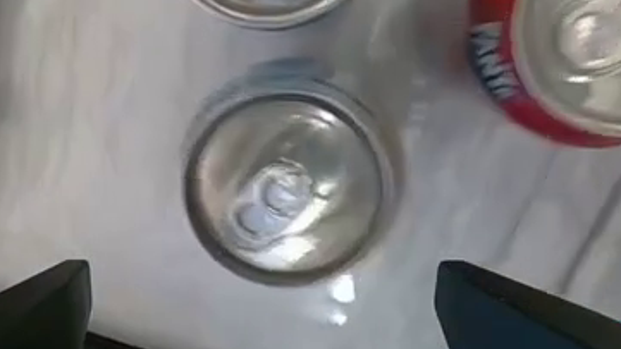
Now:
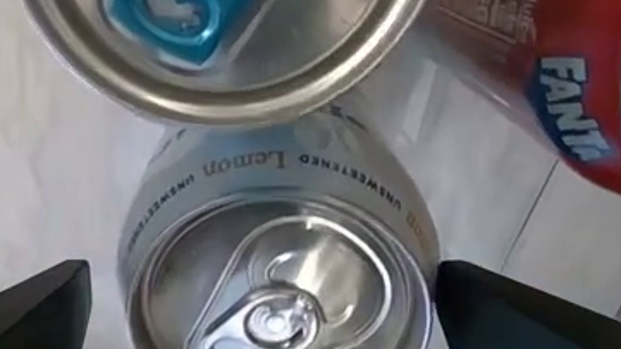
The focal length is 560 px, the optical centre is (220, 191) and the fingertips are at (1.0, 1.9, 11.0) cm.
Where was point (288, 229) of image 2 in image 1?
[297, 126]
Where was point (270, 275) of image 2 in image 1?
[283, 158]
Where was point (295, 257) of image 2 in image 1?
[301, 146]
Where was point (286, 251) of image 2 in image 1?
[295, 142]
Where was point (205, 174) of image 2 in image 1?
[247, 84]
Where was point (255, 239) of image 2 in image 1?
[274, 131]
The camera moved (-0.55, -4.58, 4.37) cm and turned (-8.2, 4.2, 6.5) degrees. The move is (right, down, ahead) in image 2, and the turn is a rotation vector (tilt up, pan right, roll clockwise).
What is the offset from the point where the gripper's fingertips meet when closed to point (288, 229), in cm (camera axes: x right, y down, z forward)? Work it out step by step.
In image 1: (297, 126)
Lens distortion: small
Corrected for the turn = (297, 126) rotated by (8.2, -4.2, -6.5) degrees = (245, 37)
Shift in y = 37 - 229 = -192 px
Pixels from centre = 37 - 191 = -154 px
Depth = (focal length * move down - pixels from centre * move ahead) / shift = (560 * (-4.58) - (-154) * 4.37) / (-192) = (-2564.8 - (-672.98)) / (-192) = -1891.82 / (-192) = 9.9 cm
Right of the camera = (x - centre x) * depth / focal length = (288 - 220) * 9.9 / 560 = 1.2 cm
Down from the camera = (y - centre y) * depth / focal length = (229 - 191) * 9.9 / 560 = 0.7 cm
From the fingertips = (right, down, depth) - fingertips = (1.2, 0.7, 9.9) - (1.0, 1.9, 11.0) = (0.2, -1.2, -1.1) cm
Between the fingers? maybe
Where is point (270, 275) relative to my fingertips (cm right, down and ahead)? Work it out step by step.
In image 1: (283, 158)
Lens distortion: small
Corrected for the turn = (283, 158) rotated by (8.2, -4.2, -6.5) degrees = (234, 72)
Shift in y = 72 - 275 = -203 px
Pixels from centre = 72 - 191 = -119 px
Depth = (focal length * move down - pixels from centre * move ahead) / shift = (560 * (-4.58) - (-119) * 4.37) / (-203) = (-2564.8 - (-520.03)) / (-203) = -2044.77 / (-203) = 10.1 cm
Right of the camera = (x - centre x) * depth / focal length = (270 - 220) * 10.1 / 560 = 0.9 cm
Down from the camera = (y - centre y) * depth / focal length = (275 - 191) * 10.1 / 560 = 1.5 cm
From the fingertips = (right, down, depth) - fingertips = (0.9, 1.5, 10.1) - (1.0, 1.9, 11.0) = (-0.1, -0.4, -0.9) cm
Between the fingers? yes
